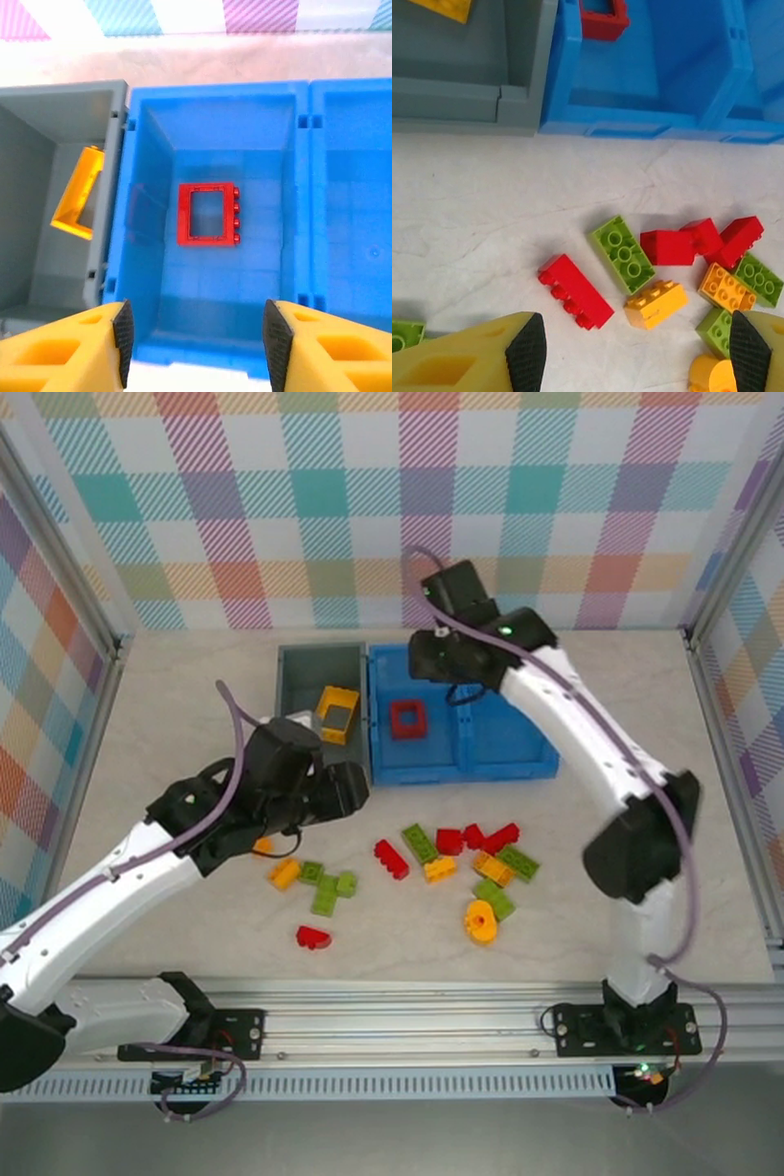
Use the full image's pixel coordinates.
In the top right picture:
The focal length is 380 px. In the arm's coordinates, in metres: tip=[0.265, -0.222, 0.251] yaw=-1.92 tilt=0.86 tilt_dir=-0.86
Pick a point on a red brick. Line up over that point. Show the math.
Red brick: pixel (575, 291)
Where the gripper would land: (488, 305)
Gap right in the picture ≈ 0.059 m
Gap up in the picture ≈ 0.011 m
Picture right, in the arm's axes = (cos(yaw), sin(yaw)) = (cos(-1.92), sin(-1.92)) = (-0.342, -0.940)
Picture up, in the arm's axes = (-sin(yaw), cos(yaw)) = (0.940, -0.342)
Move = gap right × picture right + gap up × picture up = 0.059 × (-0.342, -0.940) + 0.011 × (0.940, -0.342) = (-0.010, -0.059) m
New position = tip + move = (0.265, -0.222) + (-0.010, -0.059) = (0.255, -0.281) m
Length of the move = √((-0.010)² + (-0.059)²) = 0.060 m
Lined up already (within 0.02 m)? 0.060 ≥ 0.02, so no
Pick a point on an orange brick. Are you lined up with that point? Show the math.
Orange brick: pixel (656, 303)
Where the gripper would land: (488, 305)
Gap right in the picture ≈ 0.130 m
Gap up in the picture ≈ -0.001 m
Picture right, in the arm's axes = (cos(yaw), sin(yaw)) = (cos(-1.92), sin(-1.92)) = (-0.342, -0.940)
Picture up, in the arm's axes = (-sin(yaw), cos(yaw)) = (0.940, -0.342)
Move = gap right × picture right + gap up × picture up = 0.130 × (-0.342, -0.940) + (-0.001) × (0.940, -0.342) = (-0.045, -0.122) m
New position = tip + move = (0.265, -0.222) + (-0.045, -0.122) = (0.220, -0.344) m
Length of the move = √((-0.045)² + (-0.122)²) = 0.130 m
Lined up (within 0.02 m)? 0.130 ≥ 0.02, so no
